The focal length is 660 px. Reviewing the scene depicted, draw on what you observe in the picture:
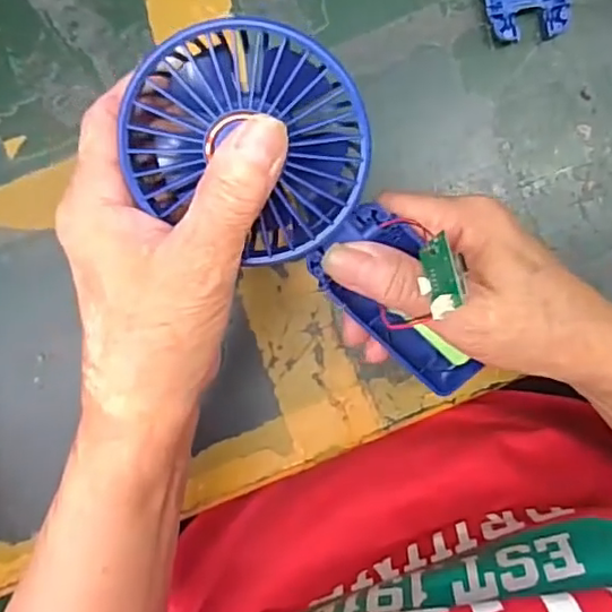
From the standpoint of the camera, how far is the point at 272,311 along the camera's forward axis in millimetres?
366

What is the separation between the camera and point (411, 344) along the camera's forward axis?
0.965 feet

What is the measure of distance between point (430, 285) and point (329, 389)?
0.131 meters

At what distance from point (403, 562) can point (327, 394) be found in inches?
3.61

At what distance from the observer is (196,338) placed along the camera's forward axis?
23.7 cm

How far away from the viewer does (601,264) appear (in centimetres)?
34.2

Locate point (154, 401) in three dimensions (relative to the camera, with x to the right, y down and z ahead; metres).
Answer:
(-0.050, 0.031, 0.241)

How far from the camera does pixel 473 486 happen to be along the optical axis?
357 millimetres

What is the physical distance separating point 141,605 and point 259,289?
15.4cm

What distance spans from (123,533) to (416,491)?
0.164 meters

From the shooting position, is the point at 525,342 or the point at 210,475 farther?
the point at 210,475

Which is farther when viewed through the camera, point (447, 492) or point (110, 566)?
point (447, 492)

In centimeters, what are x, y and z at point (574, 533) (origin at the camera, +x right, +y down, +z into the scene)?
(11.5, 9.5, 27.6)

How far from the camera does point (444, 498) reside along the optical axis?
0.356 m

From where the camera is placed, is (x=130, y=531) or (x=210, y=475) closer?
(x=130, y=531)

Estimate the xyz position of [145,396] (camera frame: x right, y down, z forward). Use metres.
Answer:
(-0.052, 0.029, 0.239)

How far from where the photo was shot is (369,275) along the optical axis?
259 mm

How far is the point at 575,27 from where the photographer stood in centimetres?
32.8

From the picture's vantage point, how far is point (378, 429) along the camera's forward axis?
363 mm

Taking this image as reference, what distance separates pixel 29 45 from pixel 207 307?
0.735ft

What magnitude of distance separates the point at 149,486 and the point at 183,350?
0.198 feet
